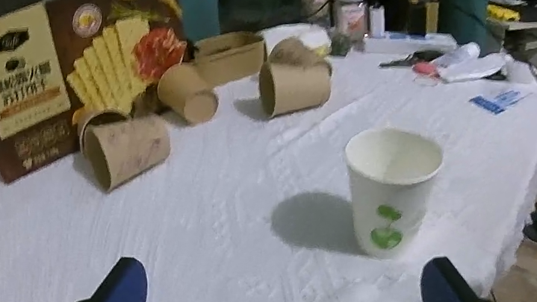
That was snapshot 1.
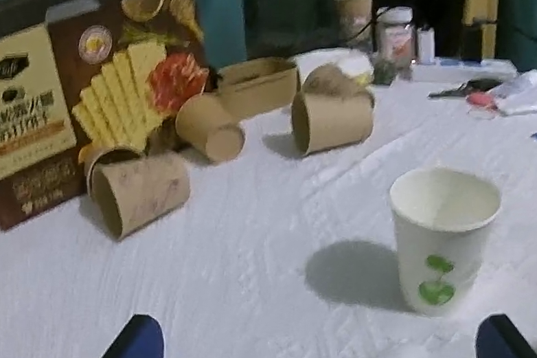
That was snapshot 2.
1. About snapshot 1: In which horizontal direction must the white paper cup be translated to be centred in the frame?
left
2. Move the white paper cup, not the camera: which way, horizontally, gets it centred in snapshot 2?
left
